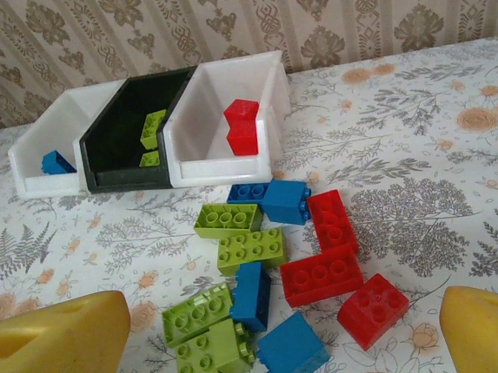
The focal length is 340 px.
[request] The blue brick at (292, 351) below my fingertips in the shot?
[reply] Yes.
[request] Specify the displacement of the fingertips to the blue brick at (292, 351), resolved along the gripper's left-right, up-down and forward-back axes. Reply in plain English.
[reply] You'd move 0.8 cm to the right, 13.8 cm down and 9.2 cm forward.
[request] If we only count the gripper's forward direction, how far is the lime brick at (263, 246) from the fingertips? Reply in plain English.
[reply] Still 18.8 cm.
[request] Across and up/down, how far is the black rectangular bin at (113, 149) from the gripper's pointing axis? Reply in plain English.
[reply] To center the black rectangular bin at (113, 149) on the tool axis, the gripper moves 22.4 cm to the left and 8.6 cm down.
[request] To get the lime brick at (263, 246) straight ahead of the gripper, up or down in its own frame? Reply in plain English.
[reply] For pointing at the lime brick at (263, 246), the required vertical shift in the gripper's own frame is down.
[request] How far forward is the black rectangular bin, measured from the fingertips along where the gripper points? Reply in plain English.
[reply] About 36.0 cm along the axis.
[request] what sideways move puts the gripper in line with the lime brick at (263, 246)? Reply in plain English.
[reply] About 1.5 cm to the left, I think.
